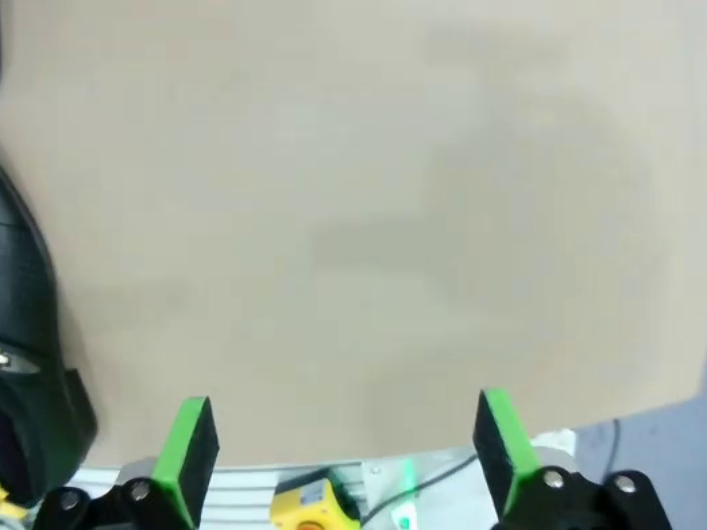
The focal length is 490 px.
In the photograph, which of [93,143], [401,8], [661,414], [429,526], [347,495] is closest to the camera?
[401,8]

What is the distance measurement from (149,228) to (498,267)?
0.222 meters

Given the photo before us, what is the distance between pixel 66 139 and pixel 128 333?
0.141 metres

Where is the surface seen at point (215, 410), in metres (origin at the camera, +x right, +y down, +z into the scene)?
(-0.101, 0.107, 0.339)

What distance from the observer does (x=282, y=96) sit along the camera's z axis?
0.265 m

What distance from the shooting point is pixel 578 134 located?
0.266m

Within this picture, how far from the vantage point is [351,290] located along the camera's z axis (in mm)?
304

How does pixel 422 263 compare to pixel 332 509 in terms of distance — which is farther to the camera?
pixel 332 509

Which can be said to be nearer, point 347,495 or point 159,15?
point 159,15

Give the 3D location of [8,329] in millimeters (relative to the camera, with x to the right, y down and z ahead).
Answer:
(-225, 42, 263)

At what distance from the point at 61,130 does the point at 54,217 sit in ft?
0.201

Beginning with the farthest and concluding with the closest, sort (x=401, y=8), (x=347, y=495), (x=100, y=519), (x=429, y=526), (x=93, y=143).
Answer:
(x=347, y=495) > (x=429, y=526) > (x=93, y=143) > (x=401, y=8) > (x=100, y=519)

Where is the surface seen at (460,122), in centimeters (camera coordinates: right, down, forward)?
(6.1, -8.1, 26.7)

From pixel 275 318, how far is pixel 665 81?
11.70 inches

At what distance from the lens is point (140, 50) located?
0.256m

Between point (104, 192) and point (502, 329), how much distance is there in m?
0.275

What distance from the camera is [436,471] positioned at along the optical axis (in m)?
0.495

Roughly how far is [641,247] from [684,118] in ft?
0.303

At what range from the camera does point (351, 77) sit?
26.1 centimetres

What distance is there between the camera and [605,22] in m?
0.242

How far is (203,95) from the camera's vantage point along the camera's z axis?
26.5 cm

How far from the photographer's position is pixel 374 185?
28.2 centimetres

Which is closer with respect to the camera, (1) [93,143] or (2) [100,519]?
(2) [100,519]
